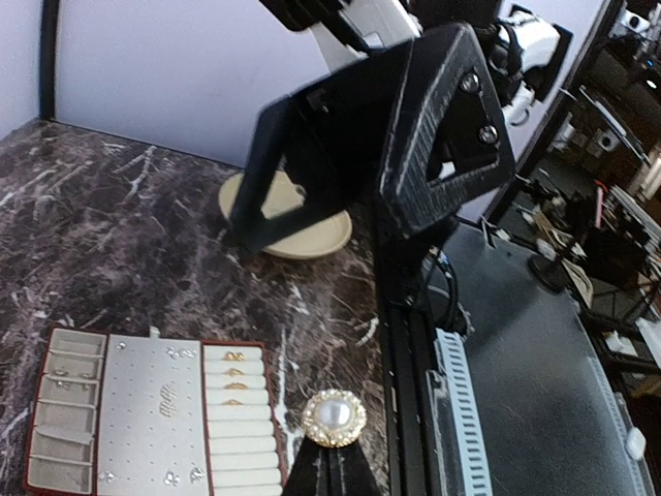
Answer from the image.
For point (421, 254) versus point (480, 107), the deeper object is point (421, 254).
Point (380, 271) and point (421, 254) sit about six centimetres from each other.
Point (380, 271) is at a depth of fifty-one centimetres.
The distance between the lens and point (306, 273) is forty-six centimetres.
